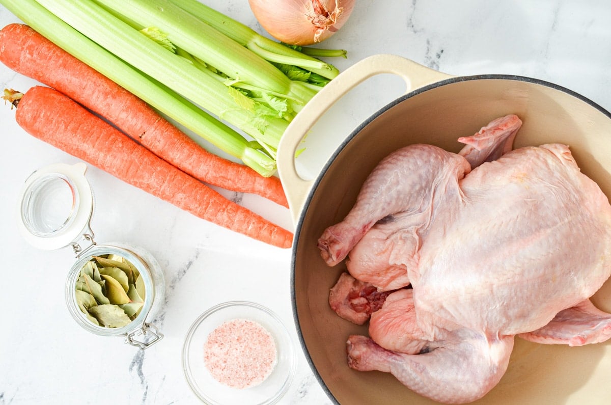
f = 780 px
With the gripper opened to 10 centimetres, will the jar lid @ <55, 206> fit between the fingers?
Yes.
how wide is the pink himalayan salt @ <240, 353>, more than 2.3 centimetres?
Yes.
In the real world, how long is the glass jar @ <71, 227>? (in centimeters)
14.9
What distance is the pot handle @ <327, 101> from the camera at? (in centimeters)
46.6
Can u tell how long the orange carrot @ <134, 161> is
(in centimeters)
23.5
